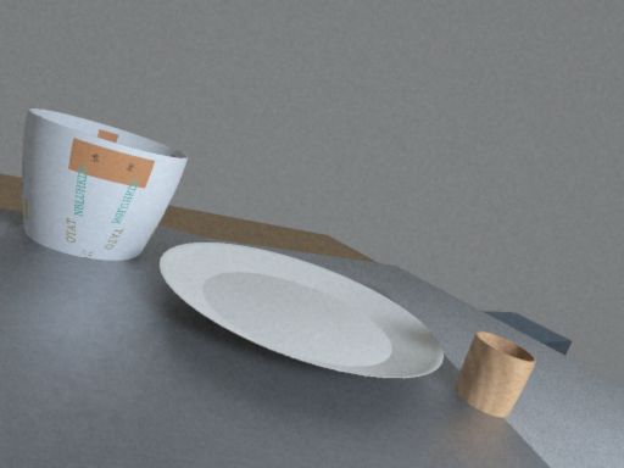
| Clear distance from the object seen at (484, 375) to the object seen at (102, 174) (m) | 0.30 |
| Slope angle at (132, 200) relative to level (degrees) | 81 |
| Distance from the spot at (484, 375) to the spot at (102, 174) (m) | 0.34 |
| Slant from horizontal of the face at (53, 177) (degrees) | 82 |
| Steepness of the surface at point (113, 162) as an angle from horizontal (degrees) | 86 |
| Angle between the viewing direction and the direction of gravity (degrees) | 80 |
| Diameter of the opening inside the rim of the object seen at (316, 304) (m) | 0.26 |
